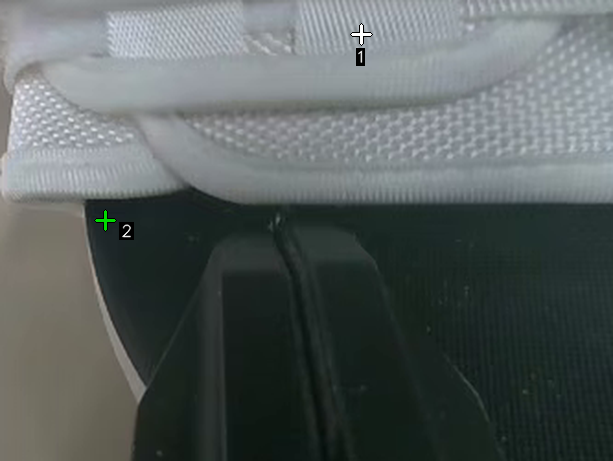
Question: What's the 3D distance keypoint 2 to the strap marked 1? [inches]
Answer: 2.0 inches

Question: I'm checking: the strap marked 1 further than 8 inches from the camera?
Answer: no

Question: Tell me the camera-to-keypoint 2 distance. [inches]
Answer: 4.7 inches

